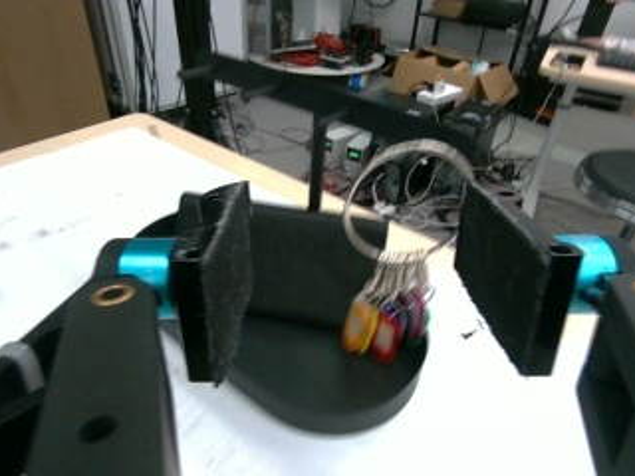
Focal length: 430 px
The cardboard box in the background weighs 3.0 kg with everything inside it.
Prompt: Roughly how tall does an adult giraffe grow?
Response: About 5 metres

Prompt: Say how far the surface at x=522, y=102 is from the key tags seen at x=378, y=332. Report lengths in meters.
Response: 2.69 meters

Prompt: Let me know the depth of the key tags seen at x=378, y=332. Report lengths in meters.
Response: 0.34 meters

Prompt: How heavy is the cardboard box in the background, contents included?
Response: It weighs 3.0 kg with its contents.

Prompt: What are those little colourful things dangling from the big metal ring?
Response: They look like plastic key tags.

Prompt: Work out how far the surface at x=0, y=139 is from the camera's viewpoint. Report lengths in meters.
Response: 1.70 meters

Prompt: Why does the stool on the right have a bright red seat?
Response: The stool's seat isn't red; it's black.

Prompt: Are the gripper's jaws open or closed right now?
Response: They're open.

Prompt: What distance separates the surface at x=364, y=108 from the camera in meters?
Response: 0.30 meters

